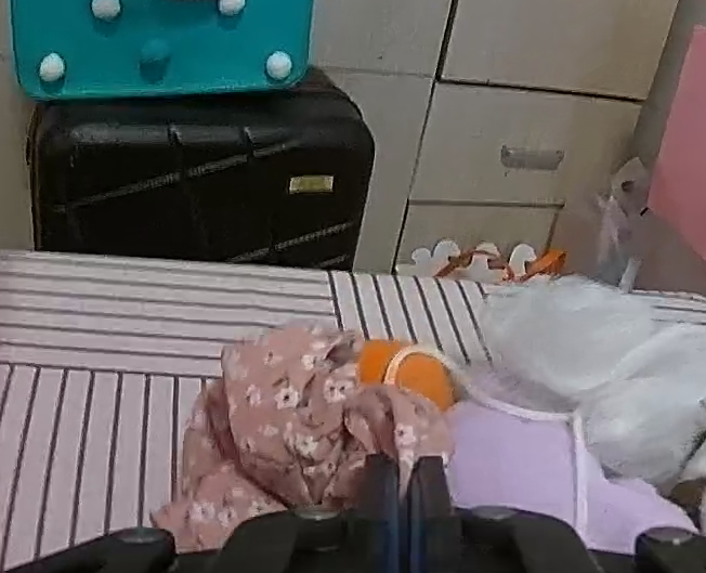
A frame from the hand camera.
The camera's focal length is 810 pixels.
point x=371, y=519 z distance from camera	11 cm.
point x=114, y=226 camera range	79 cm.
depth of point x=338, y=548	10 cm.
camera depth of point x=192, y=66	78 cm.
point x=629, y=11 distance to camera	105 cm.
camera range to point x=407, y=229	119 cm.
